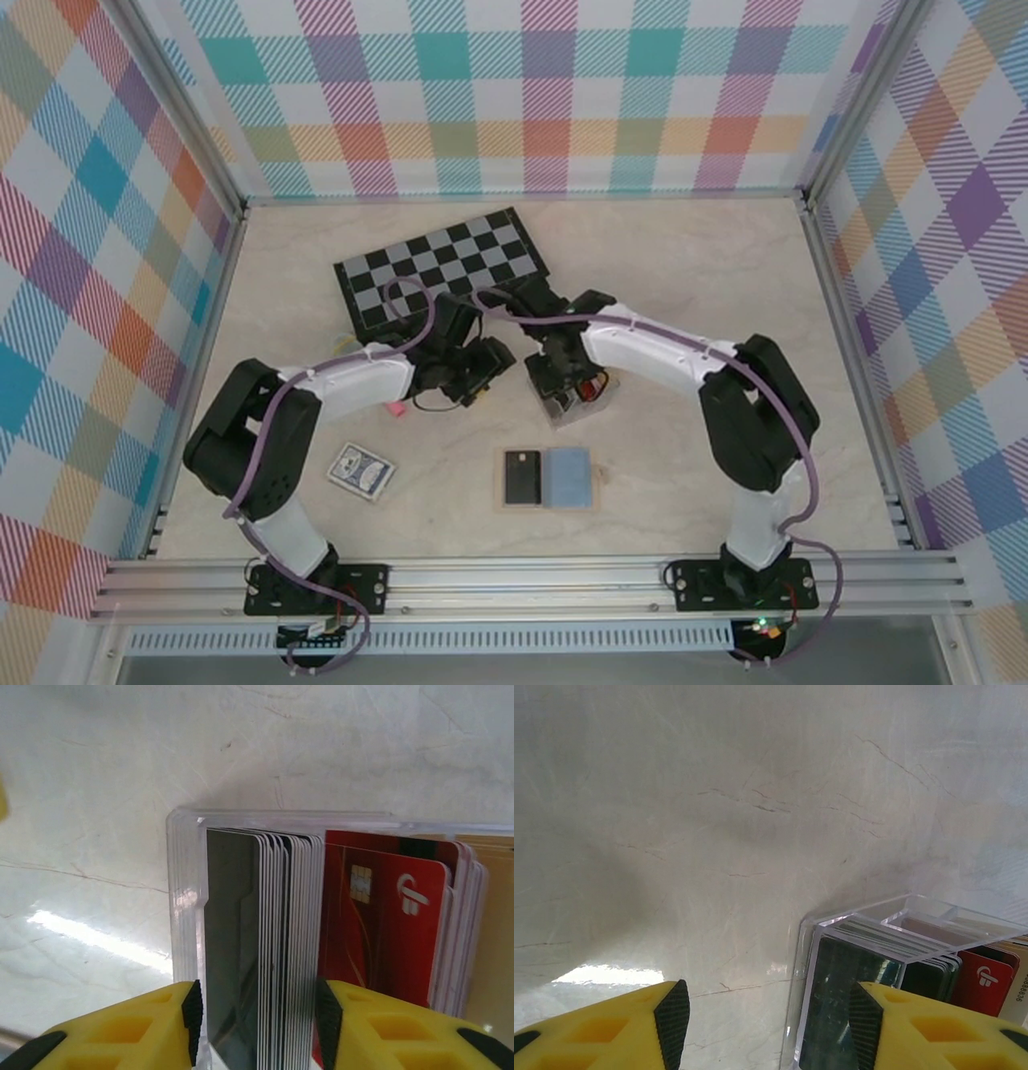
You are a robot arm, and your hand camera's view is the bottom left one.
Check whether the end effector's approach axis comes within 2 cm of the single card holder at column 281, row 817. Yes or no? no
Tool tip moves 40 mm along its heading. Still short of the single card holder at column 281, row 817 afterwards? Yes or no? yes
